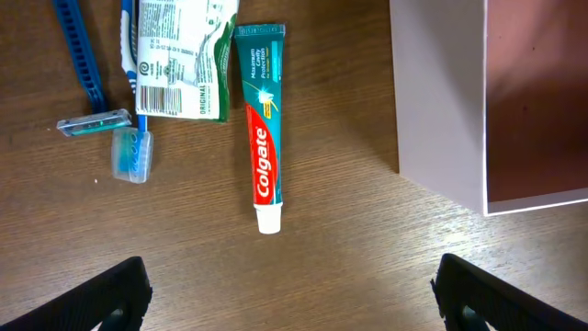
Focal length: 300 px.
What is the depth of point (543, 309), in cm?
6.1
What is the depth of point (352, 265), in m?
0.25
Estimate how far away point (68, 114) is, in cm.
20.3
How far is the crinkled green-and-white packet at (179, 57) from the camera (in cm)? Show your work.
True size ≈ 5.3 cm
Edge pixels: (137, 56), (227, 60)
Apparent size = √((227 − 137)² + (60 − 56)²) = 90 px
Distance = focal length × true size / apparent size = 300 × 5.3 / 90 = 17.7 cm
